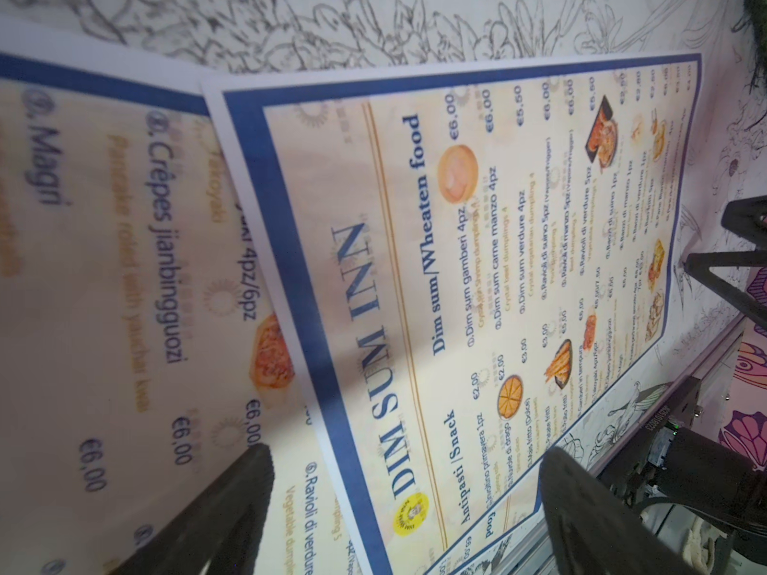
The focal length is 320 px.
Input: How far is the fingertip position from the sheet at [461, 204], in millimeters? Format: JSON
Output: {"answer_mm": 86}
